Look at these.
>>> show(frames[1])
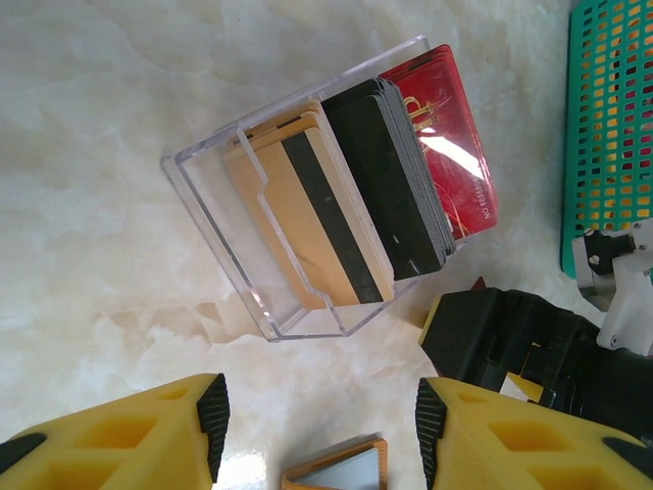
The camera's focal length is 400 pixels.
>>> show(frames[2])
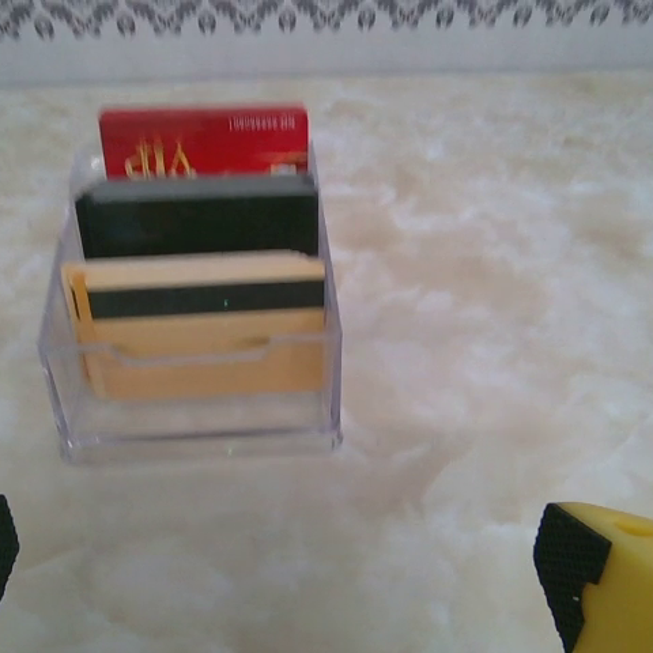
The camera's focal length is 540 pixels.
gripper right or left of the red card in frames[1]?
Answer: left
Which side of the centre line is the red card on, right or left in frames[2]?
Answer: left
